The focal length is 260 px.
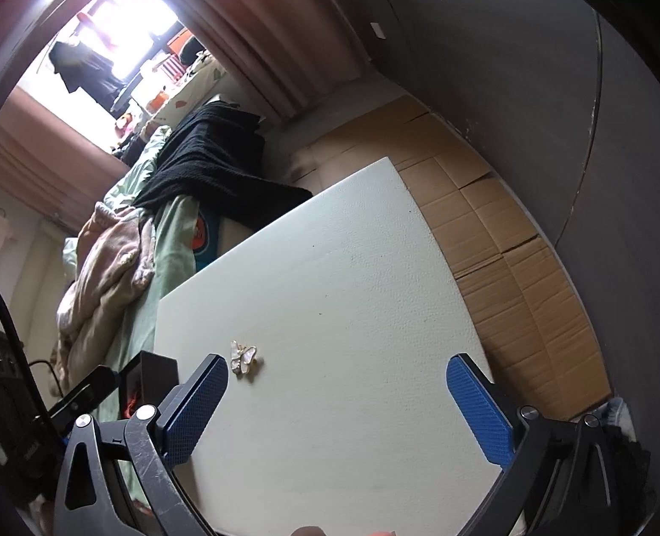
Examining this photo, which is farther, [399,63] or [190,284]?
[399,63]

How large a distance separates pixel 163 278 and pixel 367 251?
45.1cm

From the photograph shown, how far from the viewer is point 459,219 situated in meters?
0.663

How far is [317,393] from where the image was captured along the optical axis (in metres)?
0.194

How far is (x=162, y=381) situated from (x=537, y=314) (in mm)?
729

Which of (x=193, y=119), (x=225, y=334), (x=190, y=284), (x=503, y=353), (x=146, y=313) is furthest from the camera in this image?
(x=193, y=119)

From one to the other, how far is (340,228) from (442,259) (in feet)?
0.344

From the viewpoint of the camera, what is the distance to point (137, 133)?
4.343 ft

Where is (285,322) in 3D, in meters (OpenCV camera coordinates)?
(-0.042, 0.051, 0.240)

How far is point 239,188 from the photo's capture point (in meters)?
0.763

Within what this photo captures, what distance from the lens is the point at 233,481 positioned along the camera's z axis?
188mm

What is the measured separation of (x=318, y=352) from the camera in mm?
209

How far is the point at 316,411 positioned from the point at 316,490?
0.071m

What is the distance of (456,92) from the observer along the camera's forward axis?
1.968 ft

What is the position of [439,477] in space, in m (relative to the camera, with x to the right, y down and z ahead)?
(0.071, 0.136, 0.119)

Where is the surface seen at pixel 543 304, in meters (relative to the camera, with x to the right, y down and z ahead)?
(0.503, 0.077, 0.462)

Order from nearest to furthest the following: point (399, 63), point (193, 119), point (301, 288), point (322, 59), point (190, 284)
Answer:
point (301, 288) < point (190, 284) < point (399, 63) < point (193, 119) < point (322, 59)

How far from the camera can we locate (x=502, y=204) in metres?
0.610

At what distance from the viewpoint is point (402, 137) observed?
2.995 feet

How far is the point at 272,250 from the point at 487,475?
0.292 metres

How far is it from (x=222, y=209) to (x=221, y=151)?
29.5 cm

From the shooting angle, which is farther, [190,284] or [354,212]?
[190,284]

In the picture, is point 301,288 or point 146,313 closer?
point 301,288
